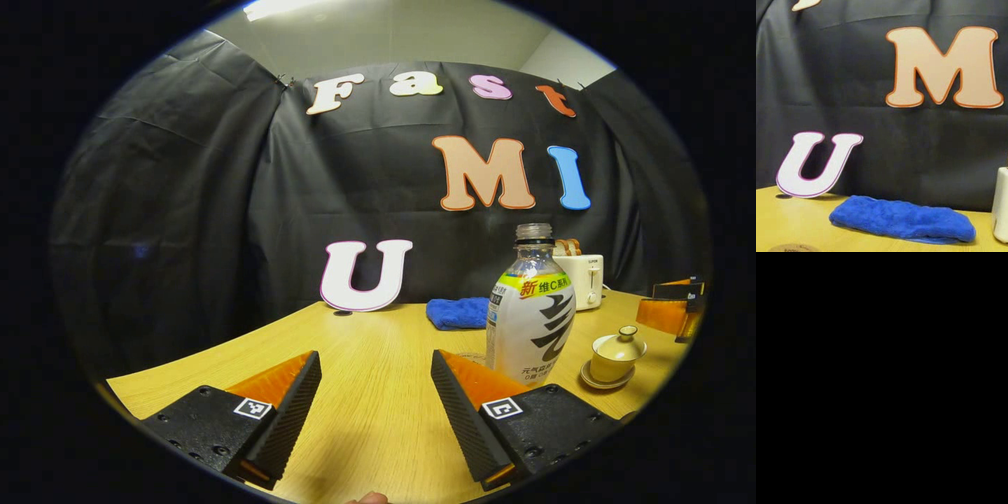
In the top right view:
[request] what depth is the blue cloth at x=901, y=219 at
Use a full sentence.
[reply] Seen from the camera, the blue cloth at x=901, y=219 lies at a depth of 490 mm.
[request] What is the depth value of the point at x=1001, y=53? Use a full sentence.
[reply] The distance from the camera to the point at x=1001, y=53 comes out to 685 mm.
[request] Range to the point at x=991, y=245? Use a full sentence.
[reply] Looking through the camera, the point at x=991, y=245 is about 382 mm away.
